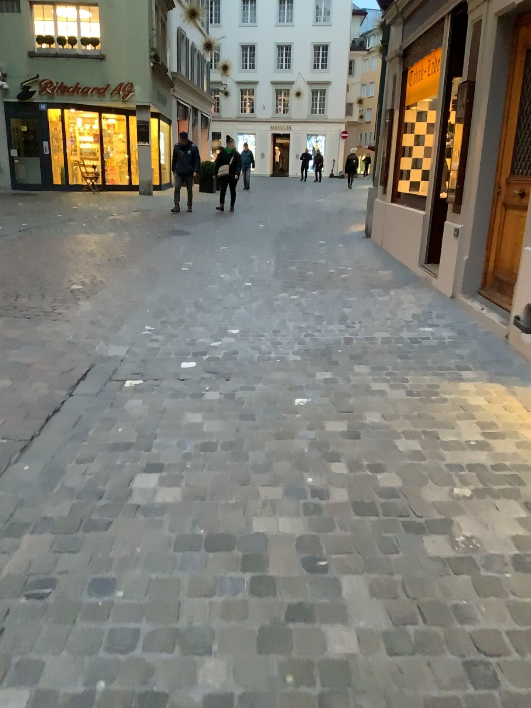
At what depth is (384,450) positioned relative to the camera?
2.62m

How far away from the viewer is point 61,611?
67.5 inches

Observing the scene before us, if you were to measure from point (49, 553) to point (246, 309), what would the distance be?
3.12 m

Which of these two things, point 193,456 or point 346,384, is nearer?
point 193,456

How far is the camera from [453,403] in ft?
10.1

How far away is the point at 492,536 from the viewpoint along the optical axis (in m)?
2.03

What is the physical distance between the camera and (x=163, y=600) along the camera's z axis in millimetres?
1748

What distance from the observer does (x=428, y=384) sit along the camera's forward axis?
3346 millimetres

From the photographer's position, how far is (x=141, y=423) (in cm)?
292

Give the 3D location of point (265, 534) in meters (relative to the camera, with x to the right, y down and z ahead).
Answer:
(0.00, 0.66, 2.06)

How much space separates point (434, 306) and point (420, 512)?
9.86 feet

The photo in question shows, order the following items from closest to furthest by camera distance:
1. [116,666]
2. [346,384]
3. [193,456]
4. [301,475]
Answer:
[116,666]
[301,475]
[193,456]
[346,384]

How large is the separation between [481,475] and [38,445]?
194cm

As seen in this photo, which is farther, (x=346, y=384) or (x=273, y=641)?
(x=346, y=384)

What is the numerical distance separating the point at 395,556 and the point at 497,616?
14.1 inches

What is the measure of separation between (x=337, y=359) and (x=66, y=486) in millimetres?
1948

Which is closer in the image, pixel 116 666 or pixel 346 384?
pixel 116 666

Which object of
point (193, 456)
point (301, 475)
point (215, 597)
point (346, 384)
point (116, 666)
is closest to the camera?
point (116, 666)

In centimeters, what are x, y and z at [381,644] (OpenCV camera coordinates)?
(32, 81, 159)

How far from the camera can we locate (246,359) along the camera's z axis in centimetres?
379

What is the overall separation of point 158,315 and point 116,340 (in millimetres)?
638

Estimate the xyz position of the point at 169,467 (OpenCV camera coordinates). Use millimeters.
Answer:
(-408, 516, 2506)

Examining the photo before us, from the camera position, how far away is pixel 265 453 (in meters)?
2.62
